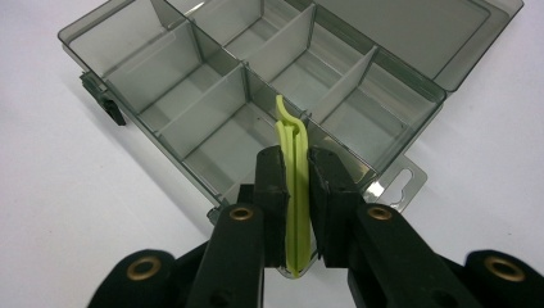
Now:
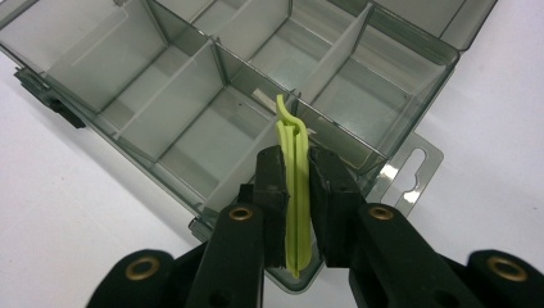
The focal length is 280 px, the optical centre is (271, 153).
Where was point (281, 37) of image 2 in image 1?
[299, 66]
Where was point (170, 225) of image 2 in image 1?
[188, 215]
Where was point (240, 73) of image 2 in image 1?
[261, 92]
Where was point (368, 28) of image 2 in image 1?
[374, 65]
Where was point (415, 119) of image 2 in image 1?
[405, 144]
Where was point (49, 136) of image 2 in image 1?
[94, 130]
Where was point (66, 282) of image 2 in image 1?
[94, 255]
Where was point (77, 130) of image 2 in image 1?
[119, 127]
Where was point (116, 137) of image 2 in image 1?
[157, 135]
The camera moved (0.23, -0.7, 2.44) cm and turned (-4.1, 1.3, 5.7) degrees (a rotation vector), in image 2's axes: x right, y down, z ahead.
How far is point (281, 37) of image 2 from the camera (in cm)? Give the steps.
Match in image 1: (299, 66)
Lens distortion: small
Corrected for the turn = (299, 66) rotated by (4.1, -1.3, -5.7) degrees = (283, 42)
Shift in y = 42 − 37 = 5 px, too small to triangulate
Estimated depth ≈ 17.8 cm
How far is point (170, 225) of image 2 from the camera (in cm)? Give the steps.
Match in image 1: (188, 215)
Lens distortion: small
Corrected for the turn = (188, 215) rotated by (4.1, -1.3, -5.7) degrees = (188, 203)
Shift in y = 203 − 225 = -22 px
Pixels from centre = 203 − 153 = 50 px
Depth = (focal length × move down − pixels from centre × move ahead) ÷ shift = (280 × (-0.7) − 50 × 2.44) ÷ (-22) = (-196 − 122) ÷ (-22) = -318 ÷ (-22) = 14.5 cm
